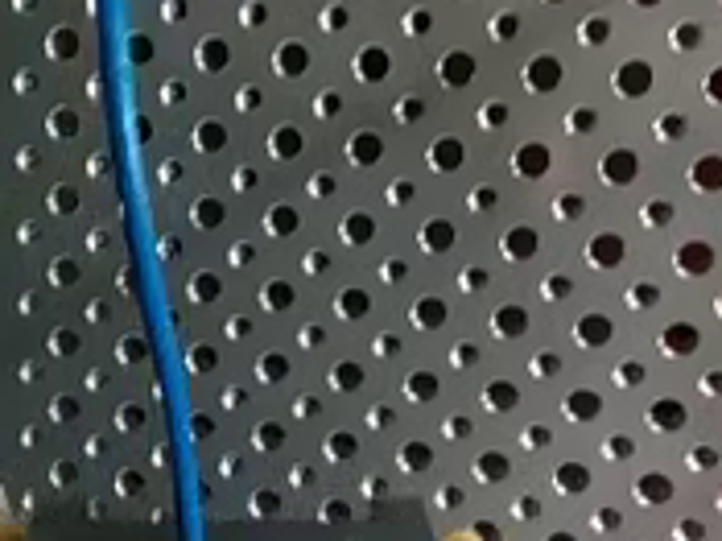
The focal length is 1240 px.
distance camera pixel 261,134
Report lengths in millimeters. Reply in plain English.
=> From the viewpoint of this photo, pixel 261,134 is 318 mm away.
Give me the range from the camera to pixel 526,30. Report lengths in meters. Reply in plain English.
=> In camera coordinates, pixel 526,30 has a depth of 0.303 m.
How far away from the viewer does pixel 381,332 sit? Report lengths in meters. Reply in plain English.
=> Measured from the camera, pixel 381,332 is 0.326 m away.
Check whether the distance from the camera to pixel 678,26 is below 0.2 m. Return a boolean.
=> false
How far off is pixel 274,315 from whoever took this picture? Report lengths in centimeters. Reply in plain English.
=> From the viewpoint of this photo, pixel 274,315 is 32.9 cm away.
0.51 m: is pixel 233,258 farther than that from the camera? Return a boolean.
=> false
